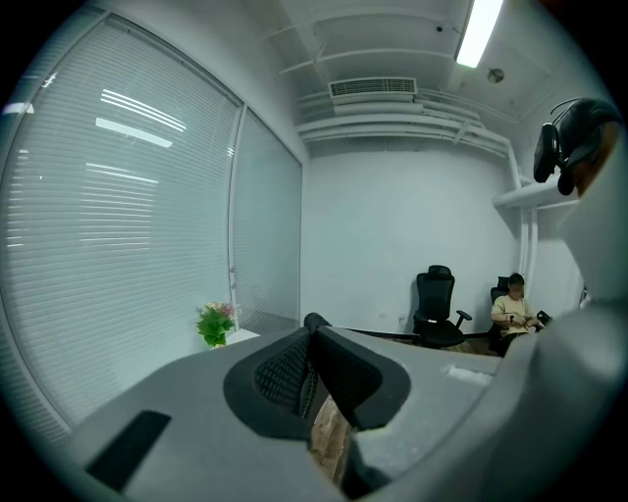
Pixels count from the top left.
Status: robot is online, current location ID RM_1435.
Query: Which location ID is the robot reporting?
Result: RM_1435
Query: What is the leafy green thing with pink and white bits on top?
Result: A bunch of flowers
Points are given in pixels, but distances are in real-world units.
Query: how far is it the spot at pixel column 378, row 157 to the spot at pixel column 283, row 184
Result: Around 1.41 meters.
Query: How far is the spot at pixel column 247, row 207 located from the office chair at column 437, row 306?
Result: Best guess: 2.32 meters.
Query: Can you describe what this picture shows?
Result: A fisheye view of a white-walled room with a black gripper over a grey surface in front, blinds behind glass on the left, and a person sitting near an empty black chair in the back.
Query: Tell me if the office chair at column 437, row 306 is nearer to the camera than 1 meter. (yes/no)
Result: no
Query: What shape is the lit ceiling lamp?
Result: It is a long, narrow rectangle.
